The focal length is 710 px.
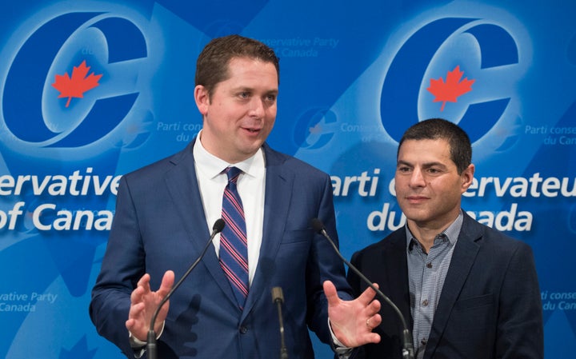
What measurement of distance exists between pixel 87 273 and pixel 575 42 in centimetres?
313

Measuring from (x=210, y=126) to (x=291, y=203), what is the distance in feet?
1.52

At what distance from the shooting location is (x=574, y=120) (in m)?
4.14

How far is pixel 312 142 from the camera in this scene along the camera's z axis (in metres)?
4.06

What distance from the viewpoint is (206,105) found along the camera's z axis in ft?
9.61

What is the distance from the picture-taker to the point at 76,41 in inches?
159

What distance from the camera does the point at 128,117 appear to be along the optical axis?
13.2 feet

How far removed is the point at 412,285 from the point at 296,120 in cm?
137

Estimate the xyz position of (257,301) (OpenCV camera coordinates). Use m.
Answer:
(-0.12, 0.46, 2.68)

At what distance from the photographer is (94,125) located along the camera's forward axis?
4.00 m

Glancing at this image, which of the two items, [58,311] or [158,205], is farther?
[58,311]

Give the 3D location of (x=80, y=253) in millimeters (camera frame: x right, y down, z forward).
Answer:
(-1168, 419, 3977)

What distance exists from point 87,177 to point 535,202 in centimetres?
259

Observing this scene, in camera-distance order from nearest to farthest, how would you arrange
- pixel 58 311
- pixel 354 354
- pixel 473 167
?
pixel 354 354 → pixel 473 167 → pixel 58 311

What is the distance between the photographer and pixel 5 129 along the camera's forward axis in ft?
13.1

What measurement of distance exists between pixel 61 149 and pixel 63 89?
343 mm

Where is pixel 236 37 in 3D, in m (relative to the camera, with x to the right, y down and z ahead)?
(-0.21, -0.58, 2.91)

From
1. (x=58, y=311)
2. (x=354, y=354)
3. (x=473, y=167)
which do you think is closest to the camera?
(x=354, y=354)

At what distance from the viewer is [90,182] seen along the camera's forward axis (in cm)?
400

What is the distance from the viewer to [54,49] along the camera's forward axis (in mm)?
4035

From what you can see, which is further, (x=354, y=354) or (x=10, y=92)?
(x=10, y=92)

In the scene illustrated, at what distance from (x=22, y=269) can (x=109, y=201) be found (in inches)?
24.1

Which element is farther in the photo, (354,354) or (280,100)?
(280,100)
